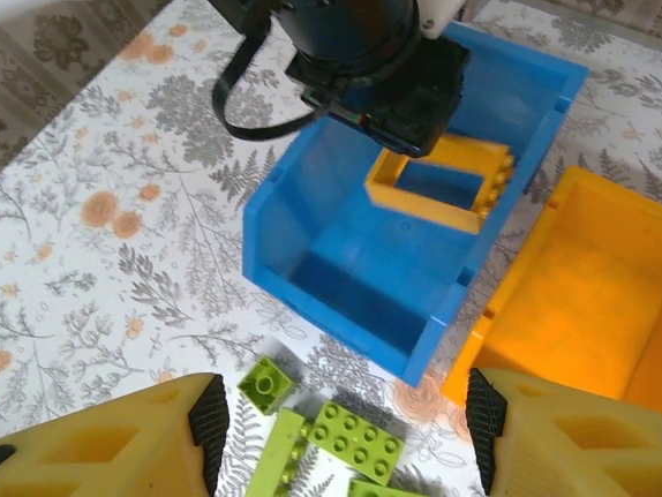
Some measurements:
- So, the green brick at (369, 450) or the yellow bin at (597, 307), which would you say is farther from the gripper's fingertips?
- the yellow bin
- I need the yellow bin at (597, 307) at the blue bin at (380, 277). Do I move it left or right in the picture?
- left
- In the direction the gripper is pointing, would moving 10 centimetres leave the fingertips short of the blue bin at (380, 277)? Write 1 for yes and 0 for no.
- 1
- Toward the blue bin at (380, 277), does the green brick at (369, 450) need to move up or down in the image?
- up
